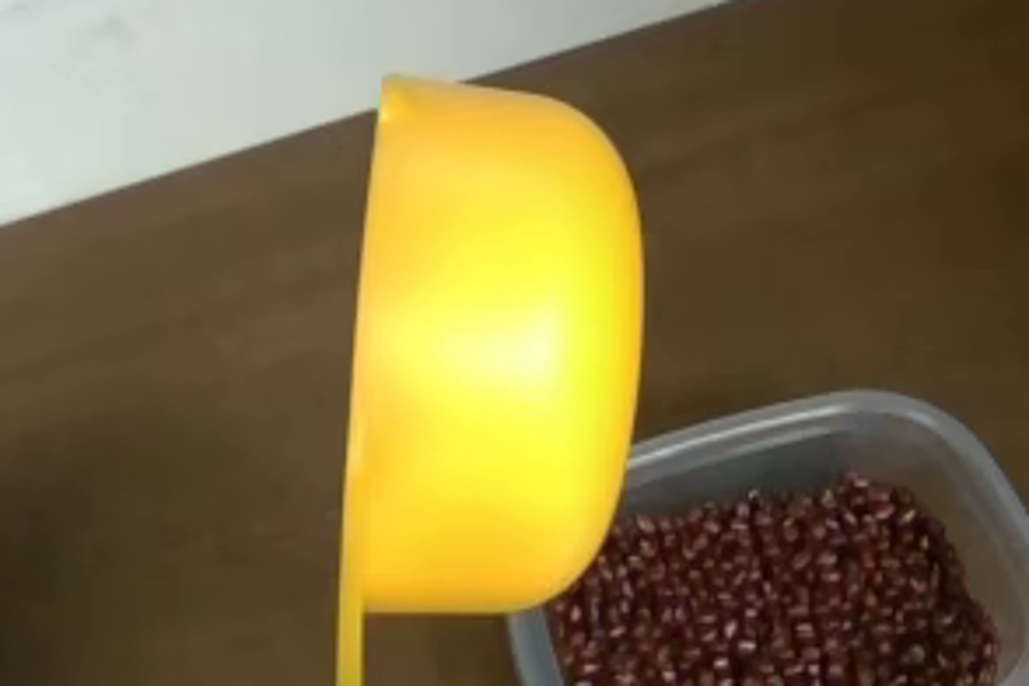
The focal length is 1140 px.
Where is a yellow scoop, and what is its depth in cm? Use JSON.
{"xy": [502, 278], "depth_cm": 9.5}
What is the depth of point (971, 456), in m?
0.358
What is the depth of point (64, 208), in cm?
65.2
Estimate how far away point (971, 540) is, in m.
0.366
